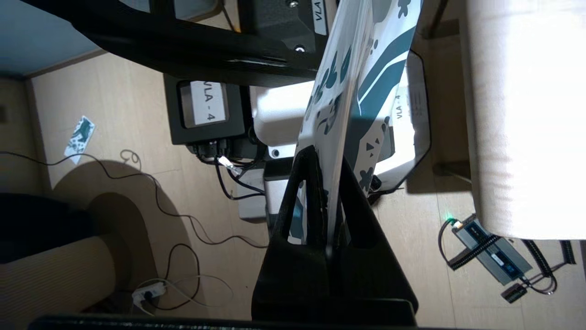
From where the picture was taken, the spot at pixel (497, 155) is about twenty-nine centimetres away.
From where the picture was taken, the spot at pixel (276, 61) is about seventeen centimetres away.
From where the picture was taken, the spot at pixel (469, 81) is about thirty-three centimetres away.
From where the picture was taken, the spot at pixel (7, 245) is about one hundred twenty-four centimetres away.
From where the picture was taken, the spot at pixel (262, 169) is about forty-eight centimetres away.
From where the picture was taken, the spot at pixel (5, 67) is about one hundred forty-three centimetres away.
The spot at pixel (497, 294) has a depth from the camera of ninety-seven centimetres.
